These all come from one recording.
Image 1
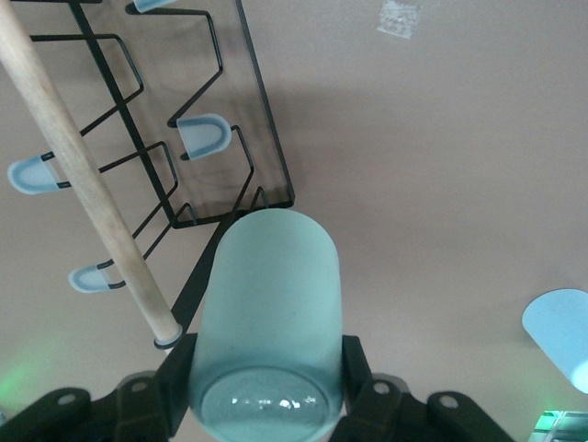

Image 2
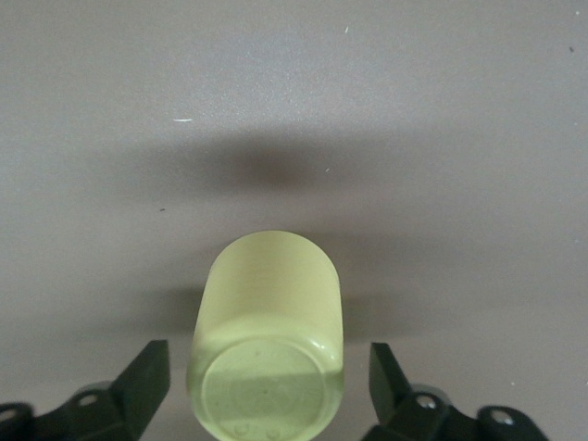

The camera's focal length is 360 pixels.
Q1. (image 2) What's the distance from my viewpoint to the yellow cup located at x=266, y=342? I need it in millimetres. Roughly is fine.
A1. Around 120 mm

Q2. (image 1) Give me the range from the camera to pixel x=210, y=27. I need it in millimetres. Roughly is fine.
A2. Around 284 mm

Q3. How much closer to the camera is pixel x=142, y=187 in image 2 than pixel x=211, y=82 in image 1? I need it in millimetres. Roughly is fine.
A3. 109 mm

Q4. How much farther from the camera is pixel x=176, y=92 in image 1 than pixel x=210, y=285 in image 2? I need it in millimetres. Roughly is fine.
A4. 148 mm

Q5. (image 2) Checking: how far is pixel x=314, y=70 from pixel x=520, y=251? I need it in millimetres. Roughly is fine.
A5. Around 154 mm

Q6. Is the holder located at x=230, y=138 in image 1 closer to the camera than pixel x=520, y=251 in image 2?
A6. Yes

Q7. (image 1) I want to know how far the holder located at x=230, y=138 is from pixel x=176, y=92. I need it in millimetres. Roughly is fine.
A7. Around 170 mm

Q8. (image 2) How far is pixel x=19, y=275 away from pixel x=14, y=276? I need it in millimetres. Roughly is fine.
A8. Around 3 mm

